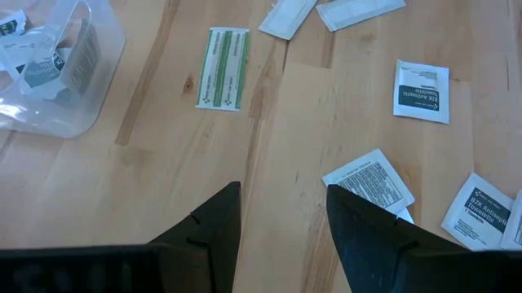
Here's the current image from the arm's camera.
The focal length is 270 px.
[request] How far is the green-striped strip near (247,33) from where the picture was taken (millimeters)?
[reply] 260 millimeters
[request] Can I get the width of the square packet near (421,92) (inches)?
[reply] 2.0 inches
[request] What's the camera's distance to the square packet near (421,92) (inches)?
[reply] 9.5 inches
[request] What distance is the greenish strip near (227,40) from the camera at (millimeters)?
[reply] 258 millimeters
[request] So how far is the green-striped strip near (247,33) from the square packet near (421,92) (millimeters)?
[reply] 173 millimeters
